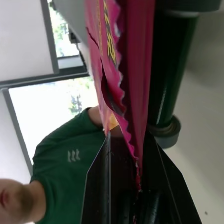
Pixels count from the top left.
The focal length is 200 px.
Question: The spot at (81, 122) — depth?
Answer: 32.3 in

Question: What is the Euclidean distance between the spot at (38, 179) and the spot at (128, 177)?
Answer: 31.5 in

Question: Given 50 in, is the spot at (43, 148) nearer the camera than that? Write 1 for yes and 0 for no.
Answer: 1

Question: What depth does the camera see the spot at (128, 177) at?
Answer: 2.5 in

